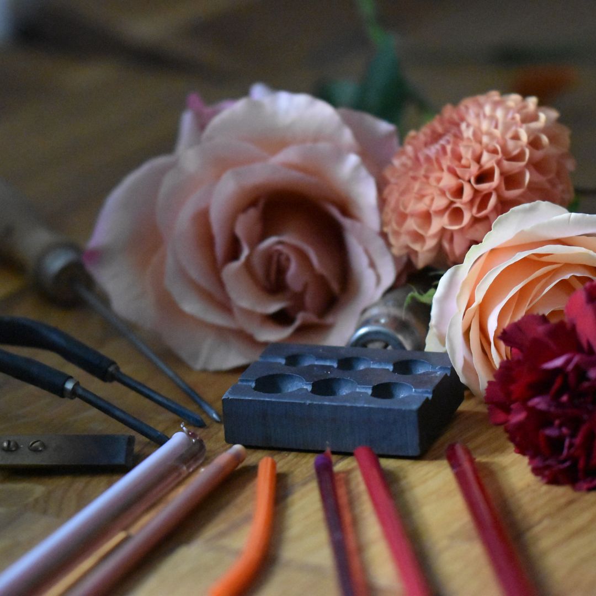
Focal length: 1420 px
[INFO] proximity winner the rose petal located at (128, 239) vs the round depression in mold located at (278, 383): the round depression in mold
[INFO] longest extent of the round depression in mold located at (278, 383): 1.3 centimeters
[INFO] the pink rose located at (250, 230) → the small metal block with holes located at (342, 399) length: 8.1 centimeters
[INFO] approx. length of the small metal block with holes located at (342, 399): 5.9 centimeters
